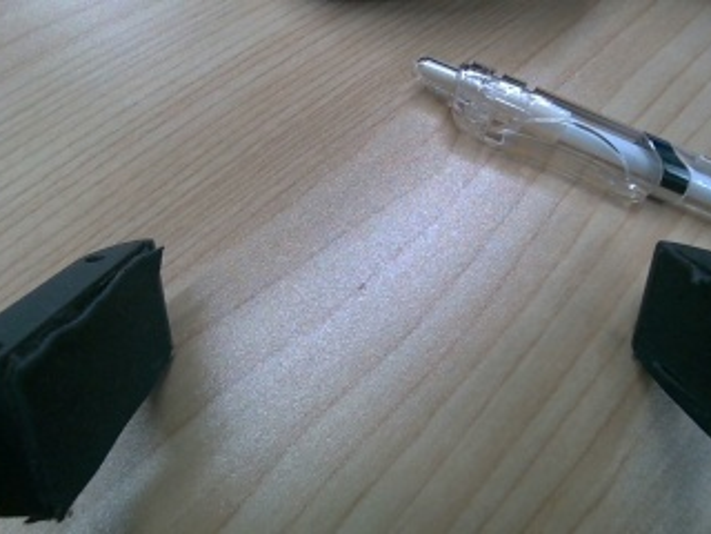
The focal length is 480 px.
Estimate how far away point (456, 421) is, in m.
0.090
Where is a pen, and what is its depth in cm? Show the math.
Position in the image: (576, 143)
Edges: (619, 194), (644, 132)
Span in pixels = √((644 - 619)² + (194 - 132)²) = 67 px
Physical span ≈ 1.4 cm
Depth = focal length · physical span / span in pixels = 480 · 1.4 / 67 = 10.0 cm
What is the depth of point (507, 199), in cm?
10.9
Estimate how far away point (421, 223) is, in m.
0.107
